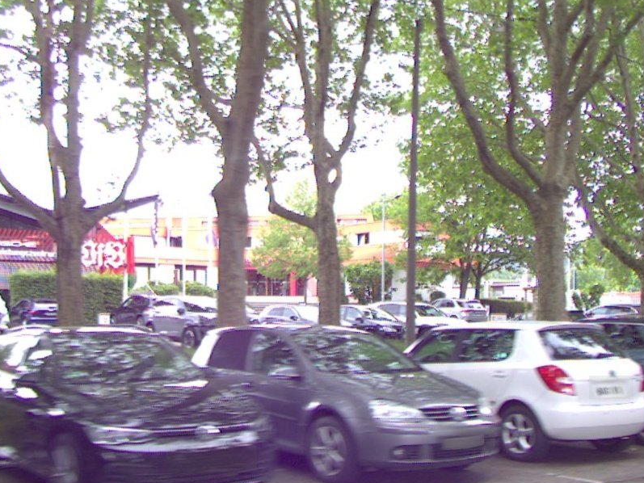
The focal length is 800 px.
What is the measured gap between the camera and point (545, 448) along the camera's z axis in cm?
930

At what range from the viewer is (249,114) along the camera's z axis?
1129 centimetres

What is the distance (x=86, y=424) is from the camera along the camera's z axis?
5818 mm

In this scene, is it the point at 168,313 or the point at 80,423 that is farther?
the point at 168,313

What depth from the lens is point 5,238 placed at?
1495 inches

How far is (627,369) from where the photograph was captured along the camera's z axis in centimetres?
918

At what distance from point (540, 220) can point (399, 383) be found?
9.52 m

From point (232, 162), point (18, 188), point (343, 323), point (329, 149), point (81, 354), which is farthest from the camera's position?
point (343, 323)

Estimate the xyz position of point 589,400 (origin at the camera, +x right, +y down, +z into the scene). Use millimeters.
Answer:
(2786, 1625, 8759)

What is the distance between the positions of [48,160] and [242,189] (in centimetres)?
661

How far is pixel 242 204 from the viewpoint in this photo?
11.6m

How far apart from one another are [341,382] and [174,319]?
1700 centimetres

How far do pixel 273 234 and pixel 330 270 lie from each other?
26456 mm

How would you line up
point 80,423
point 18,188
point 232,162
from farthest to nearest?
point 18,188 → point 232,162 → point 80,423

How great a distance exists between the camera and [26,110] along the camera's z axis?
22820mm

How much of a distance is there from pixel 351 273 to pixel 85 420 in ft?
155

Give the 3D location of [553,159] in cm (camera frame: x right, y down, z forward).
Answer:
(449, -153, 1657)

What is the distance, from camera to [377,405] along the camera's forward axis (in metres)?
7.26

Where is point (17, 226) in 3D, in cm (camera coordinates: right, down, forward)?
(-1531, -77, 3852)

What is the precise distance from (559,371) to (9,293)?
32.0 meters

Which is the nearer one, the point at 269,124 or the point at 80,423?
the point at 80,423

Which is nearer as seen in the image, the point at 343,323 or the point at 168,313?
the point at 168,313

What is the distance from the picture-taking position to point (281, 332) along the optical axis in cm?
833
